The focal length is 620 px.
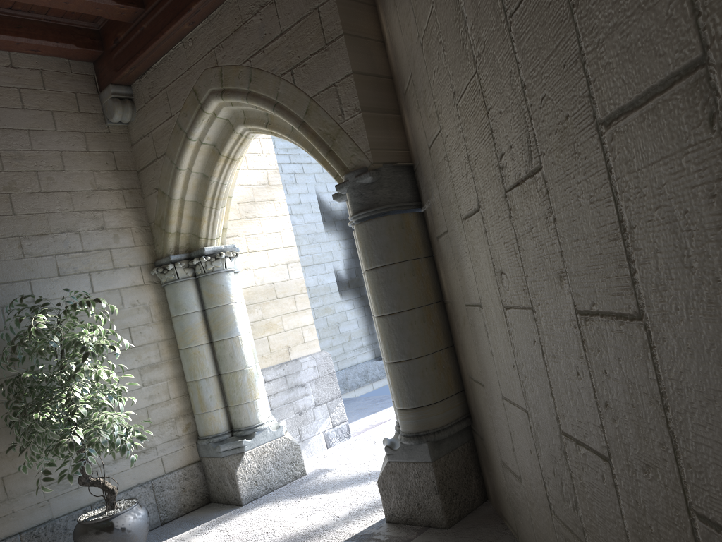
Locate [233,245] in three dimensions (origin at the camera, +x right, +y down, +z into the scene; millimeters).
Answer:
(-897, -381, 4401)

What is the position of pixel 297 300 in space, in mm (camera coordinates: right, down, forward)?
(-538, 1, 5266)

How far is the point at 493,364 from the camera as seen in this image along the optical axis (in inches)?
92.6

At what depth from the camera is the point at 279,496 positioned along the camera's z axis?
4150 mm

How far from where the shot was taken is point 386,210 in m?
2.98

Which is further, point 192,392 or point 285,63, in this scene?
point 192,392

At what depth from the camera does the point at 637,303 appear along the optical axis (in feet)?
3.60

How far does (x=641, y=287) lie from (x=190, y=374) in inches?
144

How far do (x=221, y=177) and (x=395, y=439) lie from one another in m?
2.05

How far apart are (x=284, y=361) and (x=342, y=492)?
145 centimetres

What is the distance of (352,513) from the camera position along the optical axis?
11.5 ft

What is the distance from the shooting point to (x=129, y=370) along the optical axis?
4138mm

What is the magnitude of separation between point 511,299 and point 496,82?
65 cm

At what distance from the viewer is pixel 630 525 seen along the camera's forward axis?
4.48ft

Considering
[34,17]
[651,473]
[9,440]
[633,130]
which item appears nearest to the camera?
[633,130]

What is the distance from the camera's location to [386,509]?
322 cm

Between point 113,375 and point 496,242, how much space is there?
2497 mm

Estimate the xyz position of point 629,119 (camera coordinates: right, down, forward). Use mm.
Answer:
(422, -284, 982)

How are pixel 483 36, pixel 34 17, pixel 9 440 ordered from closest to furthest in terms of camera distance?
1. pixel 483 36
2. pixel 9 440
3. pixel 34 17

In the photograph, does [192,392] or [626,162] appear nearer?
[626,162]

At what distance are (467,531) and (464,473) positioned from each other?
0.31 meters

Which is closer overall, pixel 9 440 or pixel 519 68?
pixel 519 68

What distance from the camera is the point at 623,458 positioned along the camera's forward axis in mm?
1318
